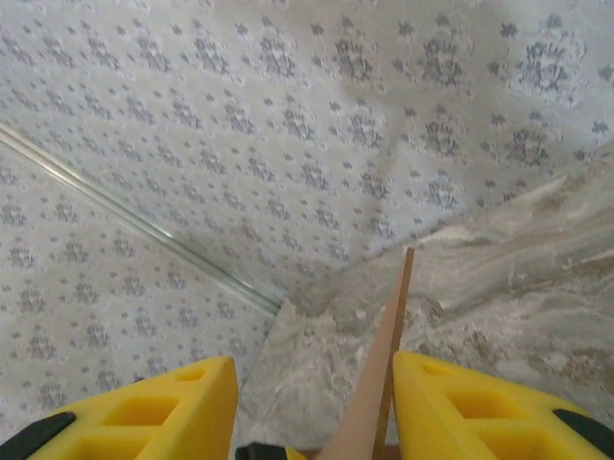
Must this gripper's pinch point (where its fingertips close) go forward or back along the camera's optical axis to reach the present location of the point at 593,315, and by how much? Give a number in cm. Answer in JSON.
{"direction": "forward", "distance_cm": 17.1}

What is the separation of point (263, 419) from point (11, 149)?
72.7 cm

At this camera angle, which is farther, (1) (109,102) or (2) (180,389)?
(1) (109,102)

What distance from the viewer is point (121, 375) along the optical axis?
70.8 centimetres

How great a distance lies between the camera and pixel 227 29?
0.409 metres

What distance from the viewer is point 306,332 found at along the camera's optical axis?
2.151 feet

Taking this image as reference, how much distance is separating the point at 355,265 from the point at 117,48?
1.565ft

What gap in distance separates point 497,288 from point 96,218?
77.0 centimetres

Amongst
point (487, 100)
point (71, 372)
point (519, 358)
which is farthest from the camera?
point (71, 372)

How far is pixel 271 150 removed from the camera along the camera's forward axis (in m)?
0.528

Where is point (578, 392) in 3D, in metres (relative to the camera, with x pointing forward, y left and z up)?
(0.243, -0.178, -0.106)

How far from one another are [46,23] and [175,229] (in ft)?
1.415

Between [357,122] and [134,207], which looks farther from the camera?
[134,207]

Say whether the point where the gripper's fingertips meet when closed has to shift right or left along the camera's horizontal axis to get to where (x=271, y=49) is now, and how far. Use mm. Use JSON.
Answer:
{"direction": "left", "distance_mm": 42}

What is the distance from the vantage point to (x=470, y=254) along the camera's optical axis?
41.5cm

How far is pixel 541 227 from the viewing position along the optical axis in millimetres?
352

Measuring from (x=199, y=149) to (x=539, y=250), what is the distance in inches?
18.75

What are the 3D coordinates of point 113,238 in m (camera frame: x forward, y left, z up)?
(0.792, 0.414, -0.016)

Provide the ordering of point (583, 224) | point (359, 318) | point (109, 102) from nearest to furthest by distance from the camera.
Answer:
1. point (583, 224)
2. point (359, 318)
3. point (109, 102)

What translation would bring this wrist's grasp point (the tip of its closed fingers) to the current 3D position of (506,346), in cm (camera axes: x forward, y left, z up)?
(21.5, -16.3, -6.1)

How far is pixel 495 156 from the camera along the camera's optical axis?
1.336 feet

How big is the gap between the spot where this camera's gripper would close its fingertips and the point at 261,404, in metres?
0.606

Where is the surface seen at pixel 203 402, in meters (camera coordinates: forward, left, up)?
(0.070, 0.020, -0.032)

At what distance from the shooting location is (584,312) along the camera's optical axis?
0.270m

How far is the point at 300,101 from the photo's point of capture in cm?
44.6

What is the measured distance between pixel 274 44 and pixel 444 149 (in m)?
0.221

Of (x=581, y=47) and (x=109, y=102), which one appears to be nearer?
(x=581, y=47)
